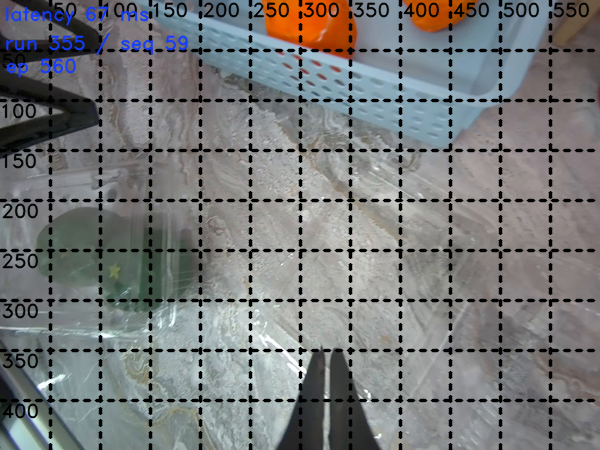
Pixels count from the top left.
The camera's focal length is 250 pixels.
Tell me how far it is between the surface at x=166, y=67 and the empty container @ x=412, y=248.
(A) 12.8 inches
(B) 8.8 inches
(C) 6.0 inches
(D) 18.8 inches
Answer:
A
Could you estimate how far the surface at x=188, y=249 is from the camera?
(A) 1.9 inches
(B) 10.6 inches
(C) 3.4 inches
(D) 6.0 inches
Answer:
B
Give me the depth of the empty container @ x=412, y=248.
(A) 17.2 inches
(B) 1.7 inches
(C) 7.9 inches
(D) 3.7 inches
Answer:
C
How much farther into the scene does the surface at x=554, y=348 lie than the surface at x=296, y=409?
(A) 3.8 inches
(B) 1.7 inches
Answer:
A
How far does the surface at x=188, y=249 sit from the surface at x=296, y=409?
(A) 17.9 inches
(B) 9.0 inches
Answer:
B
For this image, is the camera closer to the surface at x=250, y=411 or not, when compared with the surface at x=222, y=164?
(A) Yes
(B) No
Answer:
A
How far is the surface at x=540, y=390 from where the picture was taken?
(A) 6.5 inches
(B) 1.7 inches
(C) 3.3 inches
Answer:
A
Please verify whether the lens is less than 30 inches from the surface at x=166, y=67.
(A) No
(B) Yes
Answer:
B
